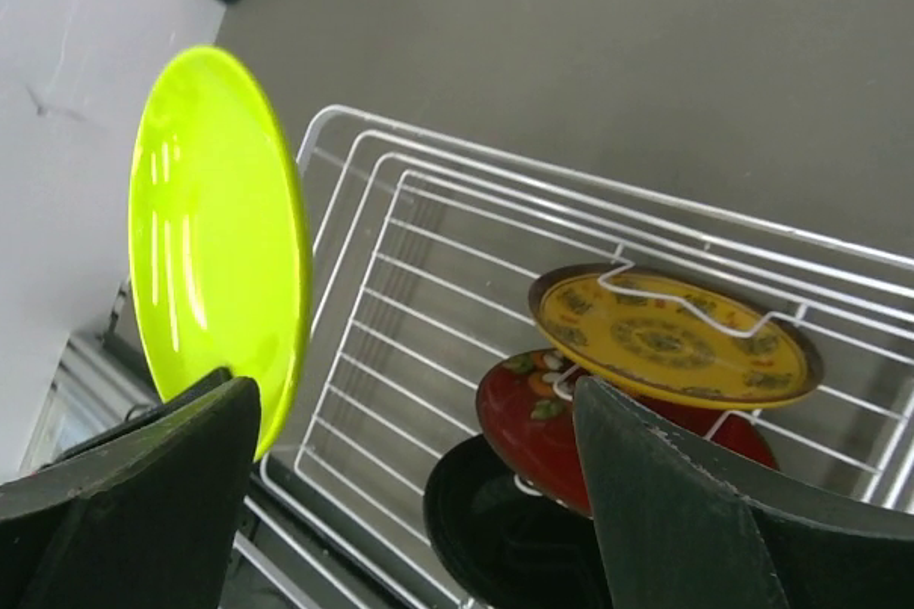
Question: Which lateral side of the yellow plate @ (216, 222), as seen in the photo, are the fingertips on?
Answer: right

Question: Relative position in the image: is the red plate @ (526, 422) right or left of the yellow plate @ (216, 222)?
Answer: right

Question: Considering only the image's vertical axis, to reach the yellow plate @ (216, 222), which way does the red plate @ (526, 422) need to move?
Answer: up

